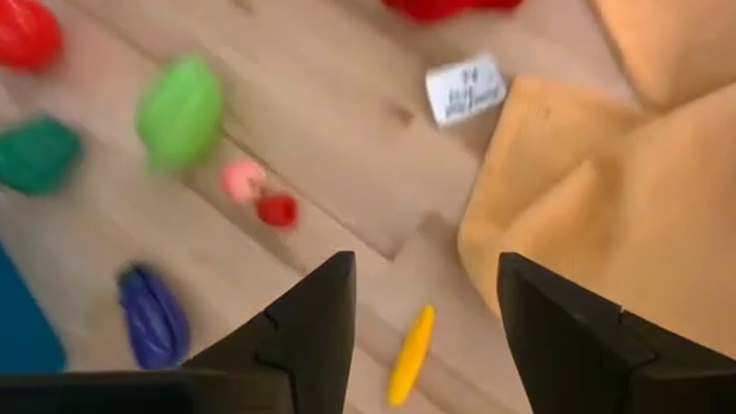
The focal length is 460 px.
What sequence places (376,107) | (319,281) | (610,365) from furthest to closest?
(376,107)
(319,281)
(610,365)

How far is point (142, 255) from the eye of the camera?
32.9 centimetres

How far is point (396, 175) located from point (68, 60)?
0.26m

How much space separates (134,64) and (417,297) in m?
0.26

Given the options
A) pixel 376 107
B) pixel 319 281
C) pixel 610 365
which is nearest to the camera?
pixel 610 365

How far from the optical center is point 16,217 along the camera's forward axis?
34.6 cm

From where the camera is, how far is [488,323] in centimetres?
29.5

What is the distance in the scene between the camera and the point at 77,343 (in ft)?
1.09

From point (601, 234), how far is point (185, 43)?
0.31 meters

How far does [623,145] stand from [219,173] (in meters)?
0.26

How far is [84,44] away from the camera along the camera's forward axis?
347mm

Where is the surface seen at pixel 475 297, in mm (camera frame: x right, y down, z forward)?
(70, 58, 297)

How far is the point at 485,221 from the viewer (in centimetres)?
29.2

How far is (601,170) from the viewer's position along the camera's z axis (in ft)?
0.91

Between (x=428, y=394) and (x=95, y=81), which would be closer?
(x=428, y=394)

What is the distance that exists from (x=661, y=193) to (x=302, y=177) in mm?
221

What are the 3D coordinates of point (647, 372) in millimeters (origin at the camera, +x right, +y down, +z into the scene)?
(35, 21, 56)

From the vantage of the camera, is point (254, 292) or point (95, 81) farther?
point (95, 81)

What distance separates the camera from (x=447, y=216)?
11.81 inches

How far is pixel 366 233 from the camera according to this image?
0.31 m

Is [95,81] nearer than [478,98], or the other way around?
[478,98]

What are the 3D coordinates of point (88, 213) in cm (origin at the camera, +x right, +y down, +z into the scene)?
(-19.7, 0.4, 33.7)

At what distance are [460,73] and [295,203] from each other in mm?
138
